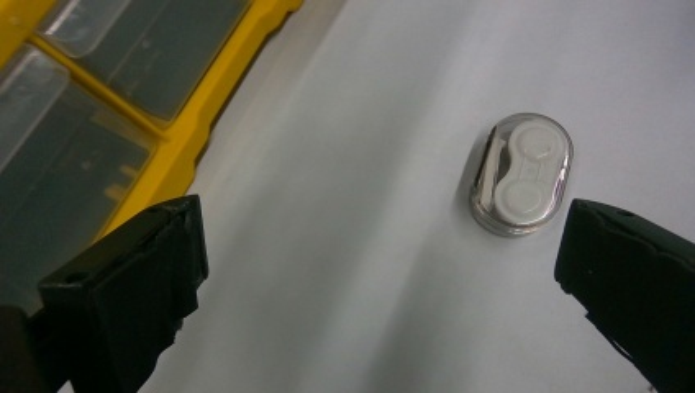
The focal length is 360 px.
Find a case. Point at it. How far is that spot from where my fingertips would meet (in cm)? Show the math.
Where the fingertips would meet: at (377, 220), depth: about 11.4 cm
Case: at (523, 174), depth: about 17.3 cm
Forward = object depth - fingertip depth = 17.3 - 11.4 = 5.9 cm
Right of the fingertips: about 7.6 cm
Down from the fingertips: about -1.8 cm
Distance = sqrt(forward^2 + right^2 + down^2) = sqrt(5.9^2 + 7.6^2 + (-1.8)^2) = 9.8 cm
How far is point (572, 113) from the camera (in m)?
0.198
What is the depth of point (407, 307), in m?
0.178
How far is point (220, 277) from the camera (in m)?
0.201
